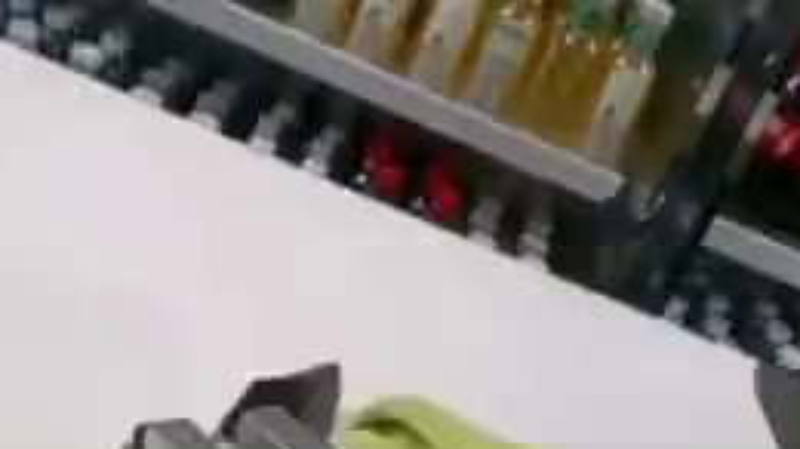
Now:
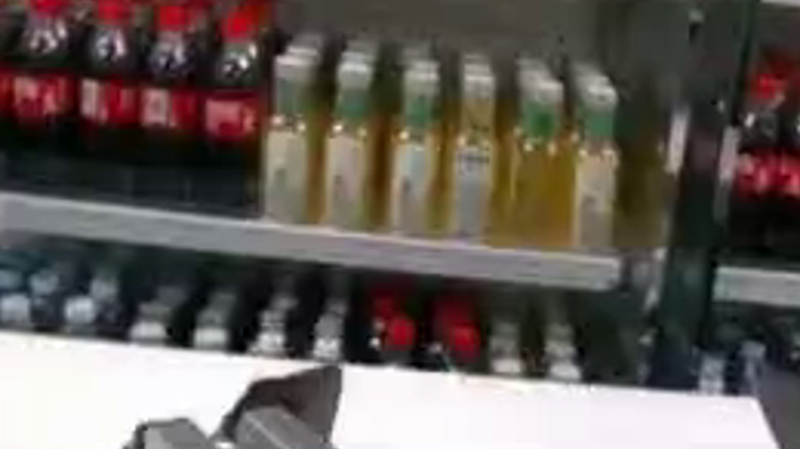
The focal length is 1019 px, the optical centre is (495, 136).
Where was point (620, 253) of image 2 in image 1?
[624, 172]
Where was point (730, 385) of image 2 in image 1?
[691, 325]
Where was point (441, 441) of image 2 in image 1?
[416, 286]
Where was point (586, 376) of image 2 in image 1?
[549, 276]
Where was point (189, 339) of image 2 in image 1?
[187, 113]
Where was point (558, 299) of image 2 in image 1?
[548, 197]
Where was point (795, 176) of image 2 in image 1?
out of view
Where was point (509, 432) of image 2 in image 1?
[483, 299]
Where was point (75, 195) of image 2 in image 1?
out of view
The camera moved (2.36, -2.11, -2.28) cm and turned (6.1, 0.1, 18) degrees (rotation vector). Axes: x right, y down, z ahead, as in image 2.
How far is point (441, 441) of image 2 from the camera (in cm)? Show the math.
Match in image 1: (416, 286)
Lens distortion: small
Without the rotation = (416, 286) rotated by (-6.1, -0.1, -18) degrees = (481, 415)
Shift in x = 481 − 441 = 40 px
Pixels from centre = 481 − 495 = -14 px
Depth = (focal length × move right − pixels from centre × move ahead) ÷ shift = (1019 × 2.36 − (-14) × (-2.28)) ÷ 40 = (2404.84 − 31.92) ÷ 40 = 2372.92 ÷ 40 = 59.3 cm
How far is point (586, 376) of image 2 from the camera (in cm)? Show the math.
Match in image 1: (549, 276)
Lens distortion: small
Without the rotation = (549, 276) rotated by (-6.1, -0.1, -18) degrees = (607, 363)
Shift in x = 607 − 586 = 21 px
Pixels from centre = 607 − 495 = 112 px
Depth = (focal length × move right − pixels from centre × move ahead) ÷ shift = (1019 × 2.36 − 112 × (-2.28)) ÷ 21 = (2404.84 − (-255.36)) ÷ 21 = 2660.2 ÷ 21 = 126.7 cm
